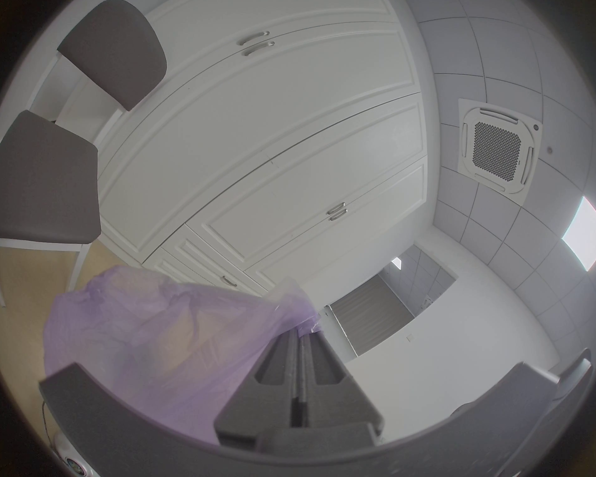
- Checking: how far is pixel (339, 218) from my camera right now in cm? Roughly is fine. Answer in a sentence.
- That's 87 centimeters.
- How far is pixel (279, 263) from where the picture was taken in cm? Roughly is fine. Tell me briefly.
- Depth: 91 centimeters.
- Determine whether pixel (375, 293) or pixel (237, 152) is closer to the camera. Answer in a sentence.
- That would be pixel (237, 152).
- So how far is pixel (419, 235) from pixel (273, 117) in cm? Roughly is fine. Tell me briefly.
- Somewhere around 292 centimeters.
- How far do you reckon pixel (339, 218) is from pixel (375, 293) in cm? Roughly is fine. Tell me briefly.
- Estimated: 731 centimeters.
